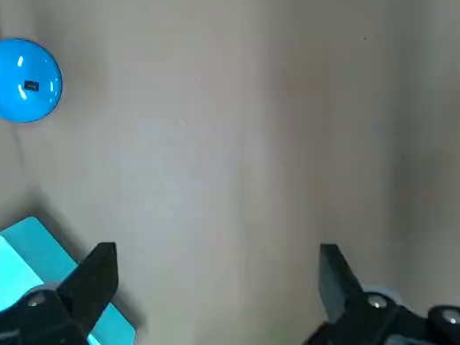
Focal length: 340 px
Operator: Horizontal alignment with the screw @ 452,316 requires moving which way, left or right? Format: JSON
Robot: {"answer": "right"}
